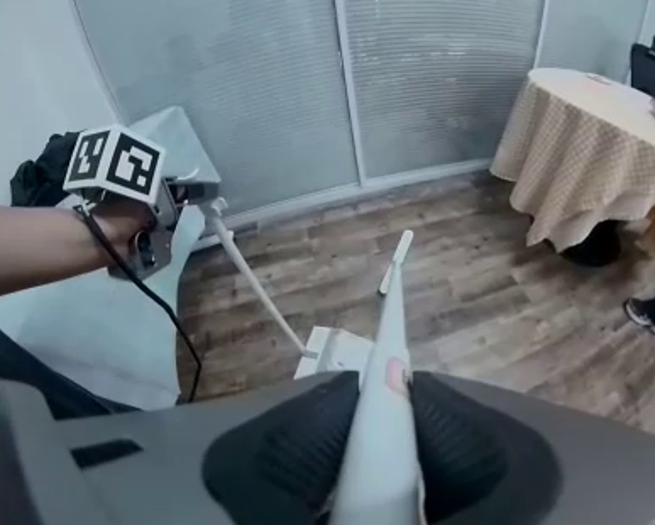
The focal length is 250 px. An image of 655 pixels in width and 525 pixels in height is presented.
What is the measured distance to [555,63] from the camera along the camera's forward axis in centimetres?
84.5

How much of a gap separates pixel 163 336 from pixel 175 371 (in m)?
0.10

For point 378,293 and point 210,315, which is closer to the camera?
point 378,293

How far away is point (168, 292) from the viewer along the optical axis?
31.78 inches

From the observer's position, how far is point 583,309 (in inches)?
29.12

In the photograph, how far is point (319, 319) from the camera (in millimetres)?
1063

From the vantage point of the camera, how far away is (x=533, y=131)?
0.66 m

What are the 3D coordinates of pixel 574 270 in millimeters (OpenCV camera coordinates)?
(1143, 60, 851)

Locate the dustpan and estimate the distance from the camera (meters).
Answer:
(329,354), 0.935 meters

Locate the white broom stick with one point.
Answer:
(374, 439)

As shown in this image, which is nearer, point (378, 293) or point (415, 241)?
point (378, 293)

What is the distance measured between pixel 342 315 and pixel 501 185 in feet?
4.13

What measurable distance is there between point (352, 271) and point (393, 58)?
1.01 meters

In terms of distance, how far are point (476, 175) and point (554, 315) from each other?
1.03m

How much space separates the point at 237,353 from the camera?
1055 millimetres

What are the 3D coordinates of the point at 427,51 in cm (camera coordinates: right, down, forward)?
(41.4, -98.0, 89.5)

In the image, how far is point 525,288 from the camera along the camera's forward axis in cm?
88.5

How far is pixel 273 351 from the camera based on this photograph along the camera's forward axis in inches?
40.29

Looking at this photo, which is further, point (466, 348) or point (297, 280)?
point (297, 280)
